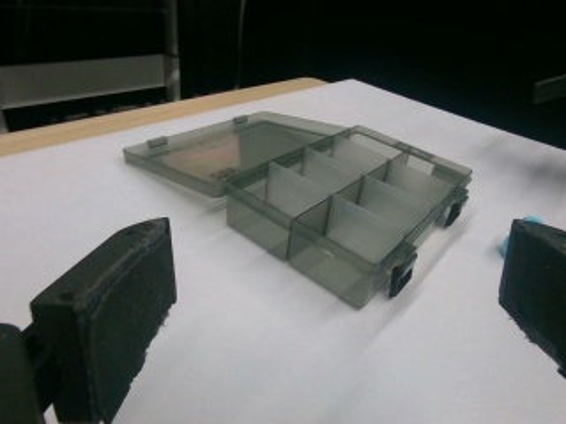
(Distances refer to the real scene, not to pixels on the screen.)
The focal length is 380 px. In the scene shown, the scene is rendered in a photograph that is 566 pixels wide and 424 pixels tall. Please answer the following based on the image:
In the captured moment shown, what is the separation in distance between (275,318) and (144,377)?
0.255ft

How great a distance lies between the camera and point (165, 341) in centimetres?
21.3

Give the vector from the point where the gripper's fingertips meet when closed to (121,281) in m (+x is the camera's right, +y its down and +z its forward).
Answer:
(-0.045, 0.006, -0.043)

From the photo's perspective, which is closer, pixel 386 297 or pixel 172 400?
pixel 172 400

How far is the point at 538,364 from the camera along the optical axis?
0.743 ft

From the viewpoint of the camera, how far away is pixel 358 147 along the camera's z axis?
36.3cm

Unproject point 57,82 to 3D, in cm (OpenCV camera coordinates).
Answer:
(-91.1, -52.7, 158.6)

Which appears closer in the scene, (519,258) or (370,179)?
(519,258)

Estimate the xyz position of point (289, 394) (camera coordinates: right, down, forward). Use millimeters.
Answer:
(3, 93, 195)

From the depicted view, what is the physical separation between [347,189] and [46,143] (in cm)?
32.2

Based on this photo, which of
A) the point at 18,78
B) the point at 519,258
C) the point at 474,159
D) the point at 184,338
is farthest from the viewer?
the point at 18,78

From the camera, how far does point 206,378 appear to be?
198 millimetres

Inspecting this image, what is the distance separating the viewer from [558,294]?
75mm

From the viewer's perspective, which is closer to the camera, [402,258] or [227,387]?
[227,387]

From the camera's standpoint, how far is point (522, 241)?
8.4 centimetres

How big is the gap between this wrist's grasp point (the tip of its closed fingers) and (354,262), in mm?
120

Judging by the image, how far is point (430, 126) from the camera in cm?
56.8

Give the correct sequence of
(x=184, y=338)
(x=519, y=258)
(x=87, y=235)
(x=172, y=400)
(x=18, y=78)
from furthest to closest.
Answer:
(x=18, y=78), (x=87, y=235), (x=184, y=338), (x=172, y=400), (x=519, y=258)

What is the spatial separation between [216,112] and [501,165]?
0.378 meters

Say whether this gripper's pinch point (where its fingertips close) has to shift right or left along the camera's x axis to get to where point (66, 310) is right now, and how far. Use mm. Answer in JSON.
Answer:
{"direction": "left", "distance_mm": 49}

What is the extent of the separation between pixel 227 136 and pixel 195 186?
132 mm

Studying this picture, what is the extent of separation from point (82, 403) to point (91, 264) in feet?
0.075

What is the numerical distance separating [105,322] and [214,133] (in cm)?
38.9

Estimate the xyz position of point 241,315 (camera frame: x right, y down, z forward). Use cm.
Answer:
(-2.5, 6.3, 23.3)

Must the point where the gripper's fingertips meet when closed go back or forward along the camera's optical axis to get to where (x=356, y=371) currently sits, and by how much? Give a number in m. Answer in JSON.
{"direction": "forward", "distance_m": 0.098}

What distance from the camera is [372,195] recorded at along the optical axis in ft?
1.034

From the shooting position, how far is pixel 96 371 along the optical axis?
6.3 cm
